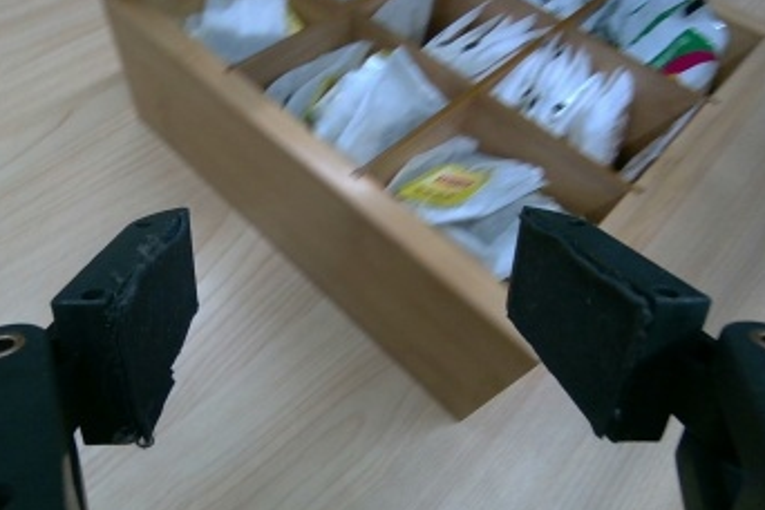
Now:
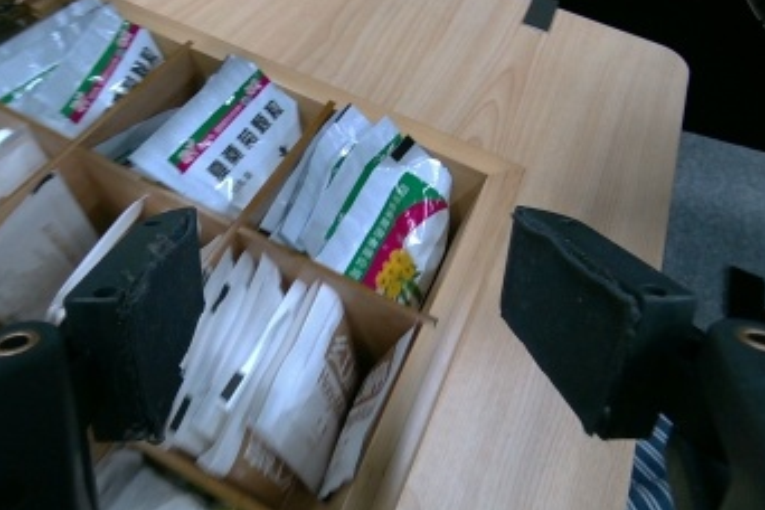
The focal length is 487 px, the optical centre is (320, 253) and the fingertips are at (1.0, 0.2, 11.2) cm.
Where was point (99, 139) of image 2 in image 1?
out of view
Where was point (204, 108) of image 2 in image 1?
out of view
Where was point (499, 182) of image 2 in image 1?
out of view
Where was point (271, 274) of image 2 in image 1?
[584, 59]
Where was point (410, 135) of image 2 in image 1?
out of view
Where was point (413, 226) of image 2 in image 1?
[689, 65]
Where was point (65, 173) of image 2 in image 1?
out of view
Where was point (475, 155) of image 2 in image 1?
[757, 21]
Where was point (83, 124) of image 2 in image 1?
out of view
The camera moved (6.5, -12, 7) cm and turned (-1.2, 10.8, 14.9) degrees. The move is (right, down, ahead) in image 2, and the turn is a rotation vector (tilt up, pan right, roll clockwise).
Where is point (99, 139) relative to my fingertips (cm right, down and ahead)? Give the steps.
Match in image 1: out of view, so can't triangulate
Depth by eye ≈ 18.3 cm
Right of the camera = (x - centre x) * depth / focal length = (99 - 320) * 18.3 / 487 = -8.3 cm
Down from the camera = (y - centre y) * depth / focal length = (139 - 253) * 18.3 / 487 = -4.3 cm
Offset = (right, down, depth) - fingertips = (-8.3, -4.3, 18.3) - (1.0, 0.2, 11.2) = (-9.3, -4.5, 7.1) cm
If I closed now, would that point be between the fingertips? no
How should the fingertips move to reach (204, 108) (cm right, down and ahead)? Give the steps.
Match in image 1: out of view, so can't triangulate
Depth by eye ≈ 18.3 cm
Right of the camera = (x - centre x) * depth / focal length = (204 - 320) * 18.3 / 487 = -4.4 cm
Down from the camera = (y - centre y) * depth / focal length = (108 - 253) * 18.3 / 487 = -5.4 cm
Offset = (right, down, depth) - fingertips = (-4.4, -5.4, 18.3) - (1.0, 0.2, 11.2) = (-5.4, -5.6, 7.1) cm
If I closed now, would that point be between the fingertips? no
